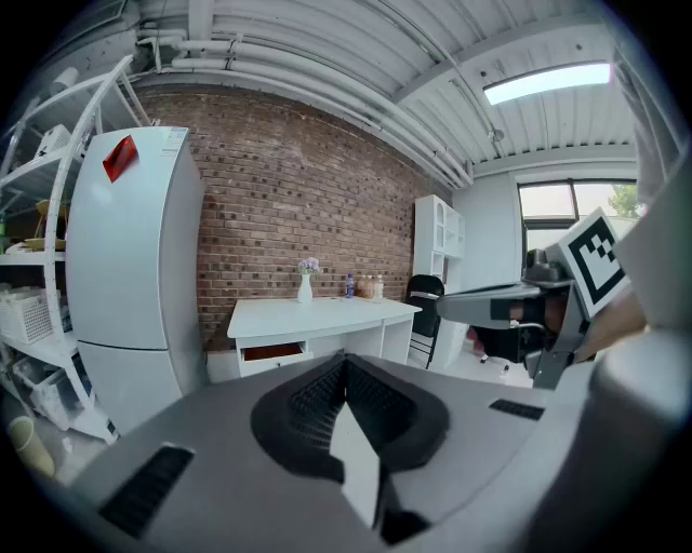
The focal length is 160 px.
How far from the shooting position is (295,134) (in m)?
1.121

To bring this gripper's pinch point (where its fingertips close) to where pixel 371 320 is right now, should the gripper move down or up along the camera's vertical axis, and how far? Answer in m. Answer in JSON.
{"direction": "down", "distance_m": 0.193}

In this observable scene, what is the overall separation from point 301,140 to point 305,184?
0.423 m

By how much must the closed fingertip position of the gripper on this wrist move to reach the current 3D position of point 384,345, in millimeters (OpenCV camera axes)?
(317, 546, 1212)

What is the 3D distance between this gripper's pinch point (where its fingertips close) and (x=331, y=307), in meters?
0.988

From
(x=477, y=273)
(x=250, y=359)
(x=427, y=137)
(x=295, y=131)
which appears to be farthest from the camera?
(x=477, y=273)

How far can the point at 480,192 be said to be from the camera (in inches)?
82.74

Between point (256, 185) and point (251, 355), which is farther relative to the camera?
point (256, 185)

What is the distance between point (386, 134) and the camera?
4.842ft

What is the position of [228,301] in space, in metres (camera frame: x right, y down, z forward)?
(-0.830, 0.187, 1.004)

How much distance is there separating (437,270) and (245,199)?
2.004 meters

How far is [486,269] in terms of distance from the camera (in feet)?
6.745

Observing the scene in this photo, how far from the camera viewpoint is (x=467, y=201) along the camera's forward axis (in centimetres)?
229.2

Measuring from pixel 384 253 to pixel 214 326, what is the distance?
1659mm

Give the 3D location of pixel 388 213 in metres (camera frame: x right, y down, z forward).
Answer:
(0.467, -0.688, 1.712)

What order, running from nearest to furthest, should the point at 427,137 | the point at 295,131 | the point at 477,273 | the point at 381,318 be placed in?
the point at 381,318 < the point at 295,131 < the point at 427,137 < the point at 477,273

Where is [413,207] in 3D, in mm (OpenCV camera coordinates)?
(863, -871, 1931)

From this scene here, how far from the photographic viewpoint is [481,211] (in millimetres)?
2113

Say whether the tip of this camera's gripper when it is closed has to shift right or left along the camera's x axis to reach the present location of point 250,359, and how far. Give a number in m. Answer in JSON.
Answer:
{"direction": "left", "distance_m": 0.440}

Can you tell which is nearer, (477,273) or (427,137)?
(427,137)

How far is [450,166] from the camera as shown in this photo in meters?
1.950

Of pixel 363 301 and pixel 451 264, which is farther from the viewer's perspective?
pixel 451 264

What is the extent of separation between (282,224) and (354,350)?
3.789 ft

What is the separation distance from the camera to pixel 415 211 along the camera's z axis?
1869 mm

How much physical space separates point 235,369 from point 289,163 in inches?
65.84

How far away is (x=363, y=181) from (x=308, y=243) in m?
0.868

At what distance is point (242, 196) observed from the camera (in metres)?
0.993
